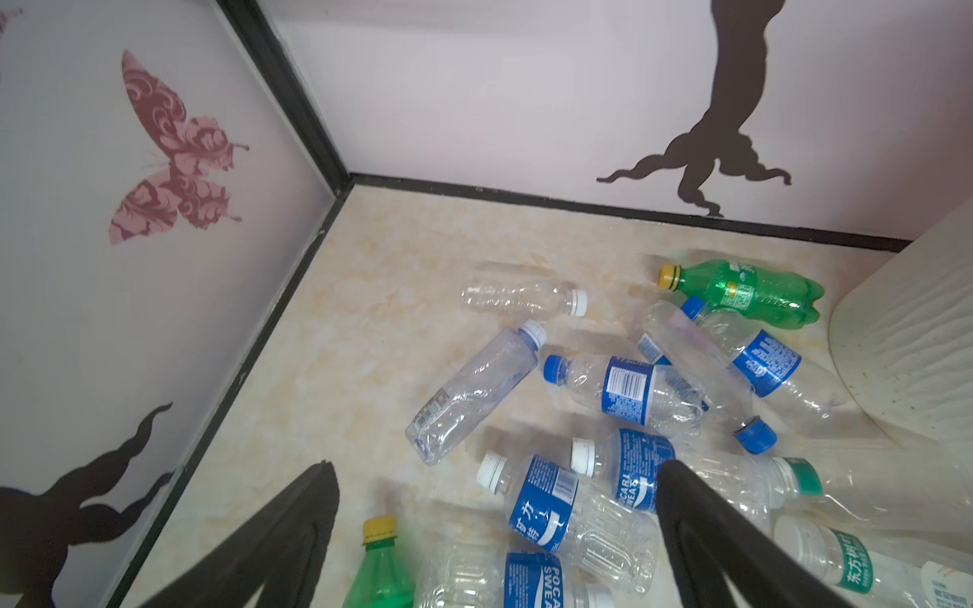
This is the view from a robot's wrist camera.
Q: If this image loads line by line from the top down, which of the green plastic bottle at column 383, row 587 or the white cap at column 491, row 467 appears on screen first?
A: the white cap
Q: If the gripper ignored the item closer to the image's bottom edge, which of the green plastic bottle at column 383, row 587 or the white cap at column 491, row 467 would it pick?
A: the white cap
